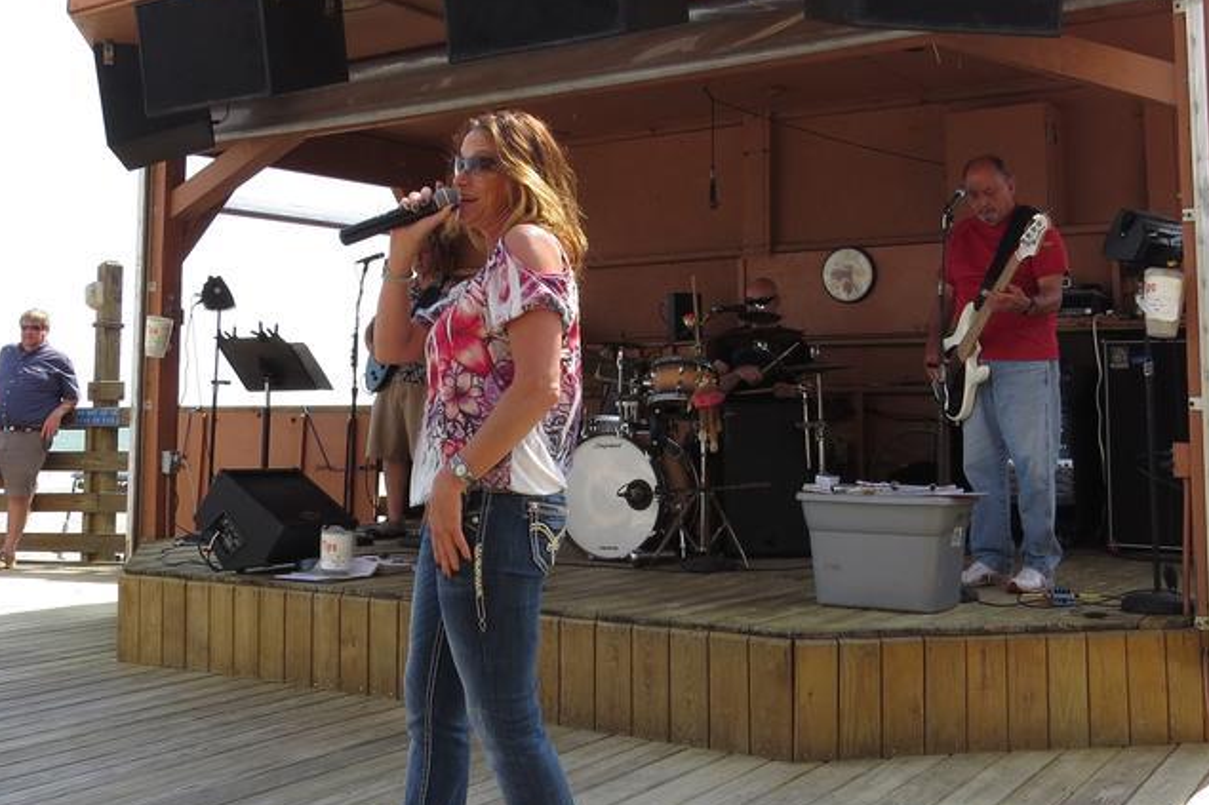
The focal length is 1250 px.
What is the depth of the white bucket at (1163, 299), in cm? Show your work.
Edges: (1162, 268), (1160, 339)
True size ≈ 21.1 cm
Size in pixels = √((1162 − 1160)² + (339 − 268)²) = 71 px
Depth = focal length × true size ÷ size in pixels = 1250 × 21.1 ÷ 71 = 371.5 cm
